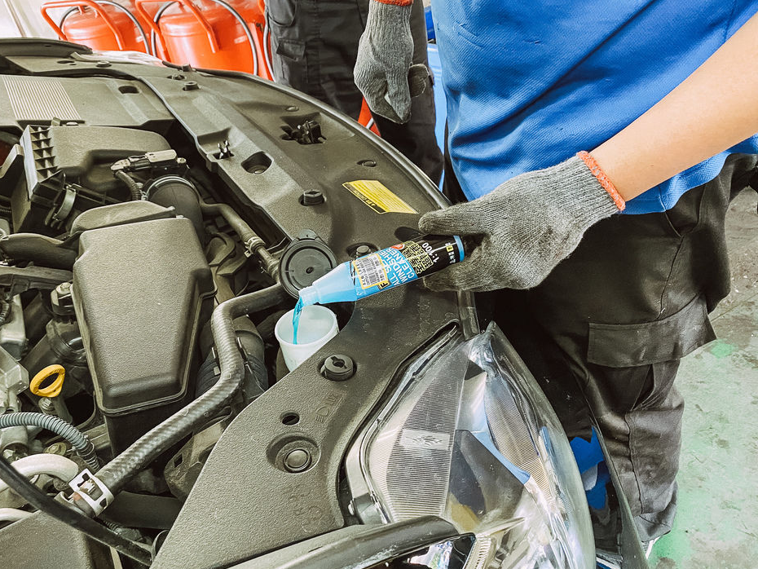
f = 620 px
<question>Can the hand, opened 15 cm, get around the white plastic funnel? Reply YES or NO.</question>
<answer>YES.</answer>
<question>Compute the real length of the bottle of blue fluid at (385, 269).</question>
<answer>My estimate is 15.6 cm.</answer>
